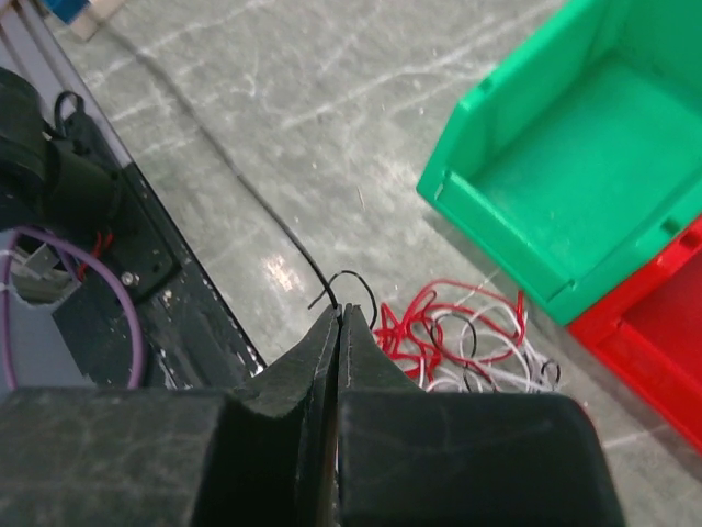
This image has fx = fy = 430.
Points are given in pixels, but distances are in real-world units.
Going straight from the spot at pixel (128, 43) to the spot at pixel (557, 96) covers 39.2 cm.
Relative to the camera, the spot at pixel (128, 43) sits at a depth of 41.4 cm.
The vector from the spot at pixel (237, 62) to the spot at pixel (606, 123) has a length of 29.7 cm.
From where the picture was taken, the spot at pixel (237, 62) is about 37.4 cm away.
